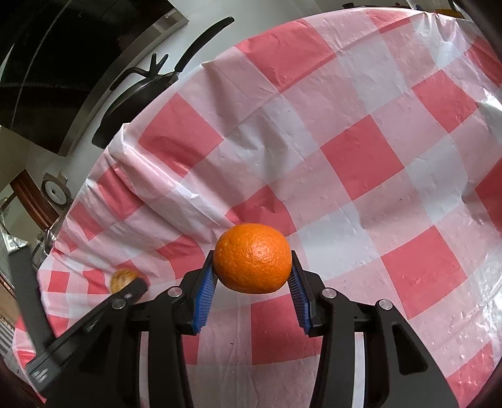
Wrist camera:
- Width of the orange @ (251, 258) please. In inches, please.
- That'd be about 1.6 inches.
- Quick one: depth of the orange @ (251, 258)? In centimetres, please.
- Looks like 8.9 centimetres.
